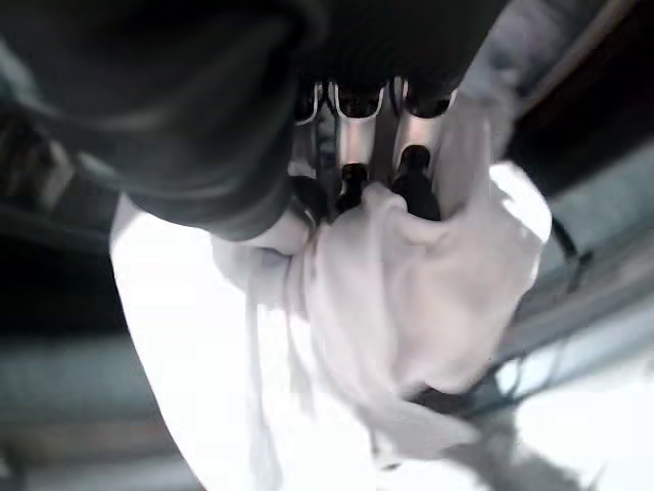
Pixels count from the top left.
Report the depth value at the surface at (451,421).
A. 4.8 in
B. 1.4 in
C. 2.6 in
A. 4.8 in
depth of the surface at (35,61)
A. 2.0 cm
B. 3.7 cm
B. 3.7 cm
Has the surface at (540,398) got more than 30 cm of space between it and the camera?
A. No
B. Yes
A. No
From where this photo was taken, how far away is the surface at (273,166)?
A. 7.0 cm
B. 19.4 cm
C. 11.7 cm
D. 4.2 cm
A. 7.0 cm
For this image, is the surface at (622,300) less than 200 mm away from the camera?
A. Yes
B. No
A. Yes
